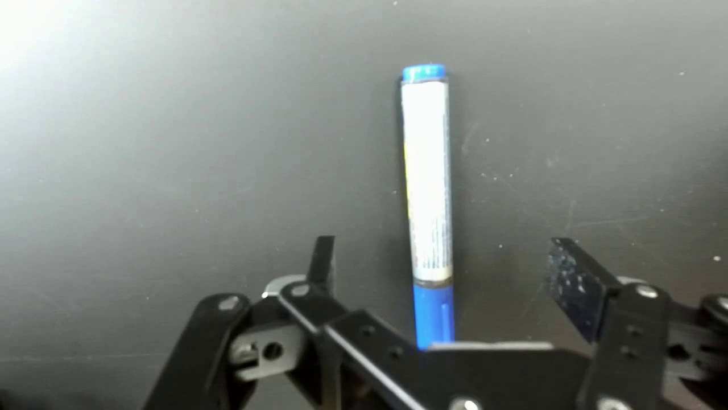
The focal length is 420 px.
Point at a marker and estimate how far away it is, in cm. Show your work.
Pixel: (427, 176)
Opposite edges: (407, 207), (451, 206)
Size in the image = sqrt((451 - 407)^2 + (207 - 206)^2) = 44 px
True size: about 1.9 cm
Distance = focal length * true size / size in the image = 420 * 1.9 / 44 = 18.1 cm
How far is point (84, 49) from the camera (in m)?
0.18
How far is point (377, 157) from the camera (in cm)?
18.8
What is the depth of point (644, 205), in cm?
18.9
